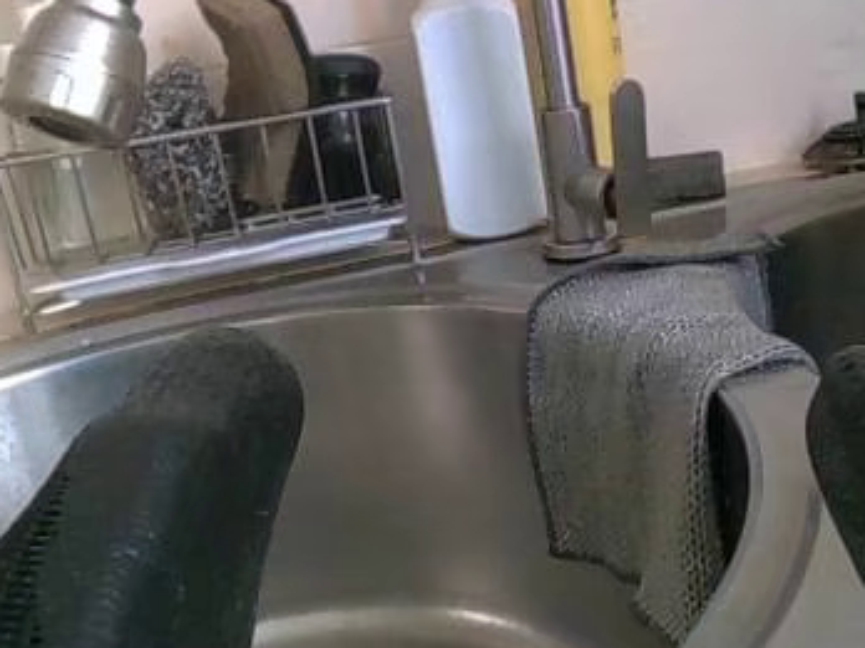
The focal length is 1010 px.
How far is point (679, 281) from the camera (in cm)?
41.3
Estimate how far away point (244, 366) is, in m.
0.09
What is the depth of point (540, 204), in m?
0.54
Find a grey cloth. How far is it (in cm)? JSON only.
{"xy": [640, 336], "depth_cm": 36.6}
